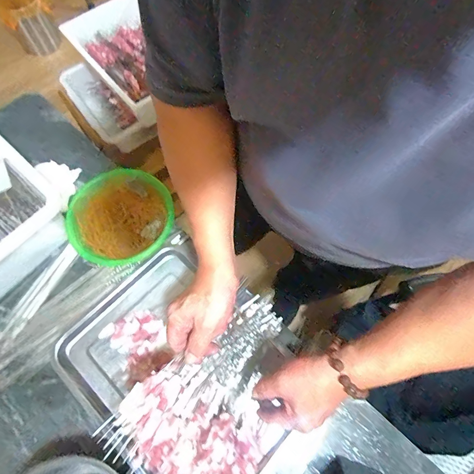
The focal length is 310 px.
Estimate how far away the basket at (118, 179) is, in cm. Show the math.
Edges: (65, 218), (175, 218)
Real size ≈ 20.0 cm
Apparent size = 175 − 65 = 110 px
Depth = focal length × real size / apparent size = 310 × 20.0 / 110 = 56.4 cm
